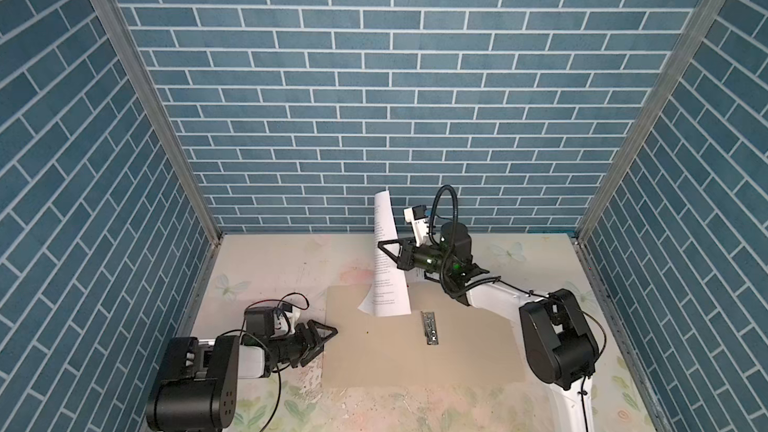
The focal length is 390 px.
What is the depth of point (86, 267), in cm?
73.3
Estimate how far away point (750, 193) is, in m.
0.703
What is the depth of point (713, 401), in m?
0.780
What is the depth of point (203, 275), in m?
1.197
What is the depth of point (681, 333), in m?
0.867
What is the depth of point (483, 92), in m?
0.926
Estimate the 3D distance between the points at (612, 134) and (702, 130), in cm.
22.3
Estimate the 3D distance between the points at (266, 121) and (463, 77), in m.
0.496
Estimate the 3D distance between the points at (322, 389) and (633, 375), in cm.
77.3
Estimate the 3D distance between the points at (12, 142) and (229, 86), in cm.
45.1
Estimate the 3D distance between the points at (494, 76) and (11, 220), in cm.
95.5
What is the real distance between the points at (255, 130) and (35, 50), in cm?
44.1
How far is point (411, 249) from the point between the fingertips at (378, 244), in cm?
11.2
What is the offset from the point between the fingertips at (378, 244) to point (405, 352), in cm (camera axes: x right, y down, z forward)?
6.6, 26.6, 1.9
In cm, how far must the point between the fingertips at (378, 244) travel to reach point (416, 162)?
29.3
